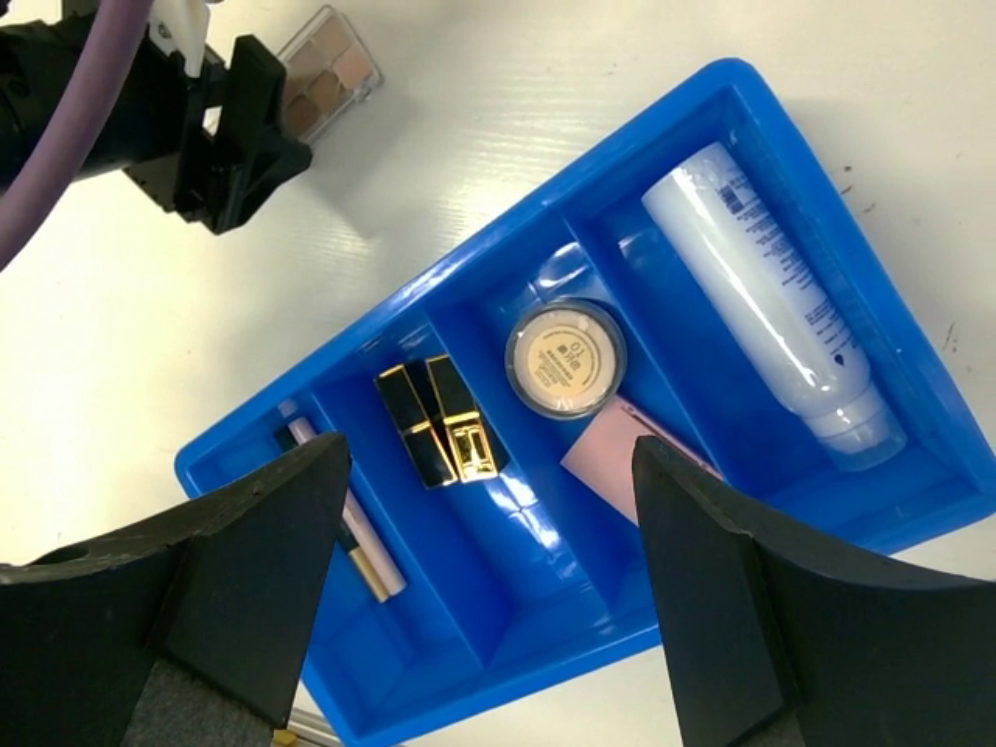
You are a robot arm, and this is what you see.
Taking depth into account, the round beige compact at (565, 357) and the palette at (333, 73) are 9 inches apart.
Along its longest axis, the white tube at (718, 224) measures 6 inches.
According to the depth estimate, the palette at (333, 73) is 14 inches from the camera.
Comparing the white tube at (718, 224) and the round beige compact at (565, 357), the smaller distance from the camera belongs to the white tube.
